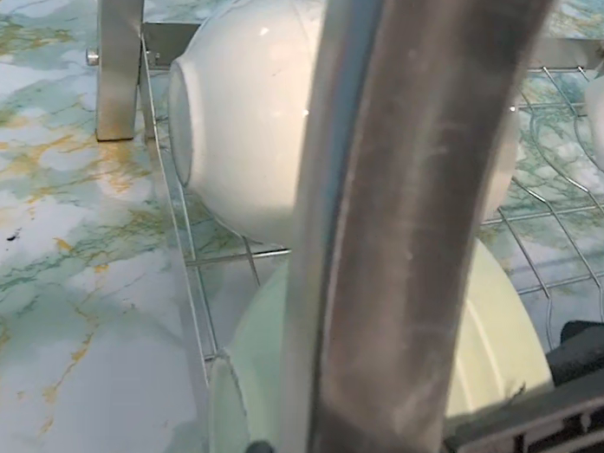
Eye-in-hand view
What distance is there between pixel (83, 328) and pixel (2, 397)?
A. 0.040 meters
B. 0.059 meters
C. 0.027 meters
A
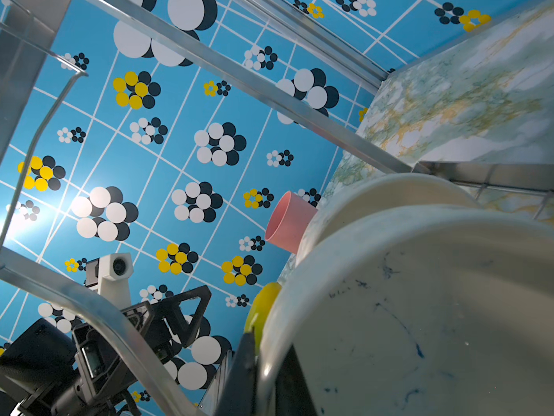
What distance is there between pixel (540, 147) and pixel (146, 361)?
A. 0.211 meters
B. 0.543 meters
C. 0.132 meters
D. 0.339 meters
D
